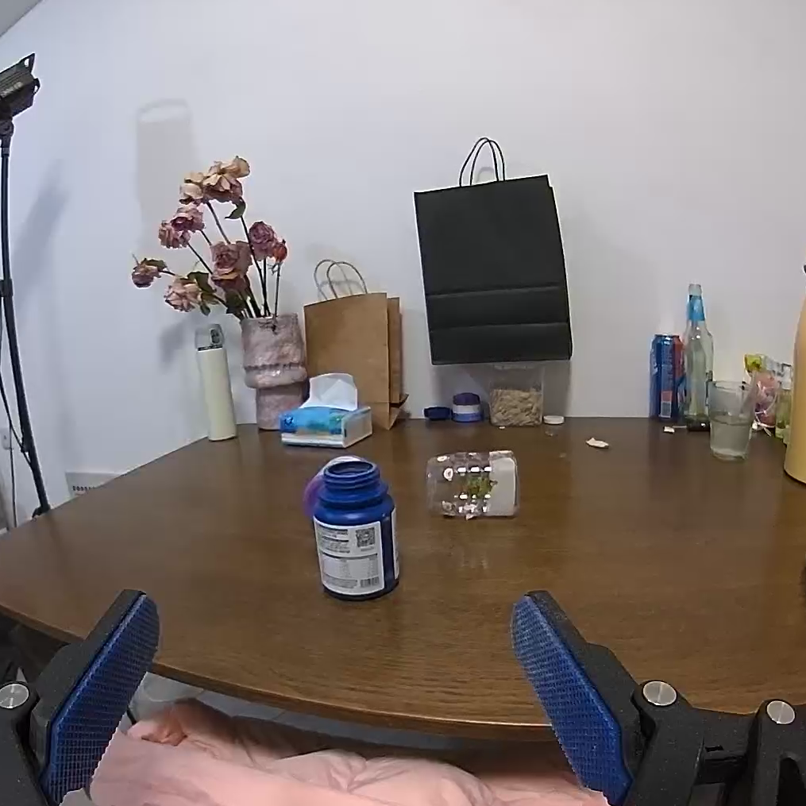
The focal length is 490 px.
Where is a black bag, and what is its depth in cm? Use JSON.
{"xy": [495, 284], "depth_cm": 77.3}
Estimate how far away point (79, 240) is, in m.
1.230
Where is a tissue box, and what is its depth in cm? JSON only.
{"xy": [310, 424], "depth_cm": 84.3}
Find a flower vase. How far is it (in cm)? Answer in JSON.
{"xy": [274, 356], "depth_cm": 98.1}
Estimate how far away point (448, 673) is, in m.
0.275
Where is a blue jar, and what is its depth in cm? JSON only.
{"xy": [353, 514], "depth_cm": 35.3}
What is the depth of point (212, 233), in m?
1.052
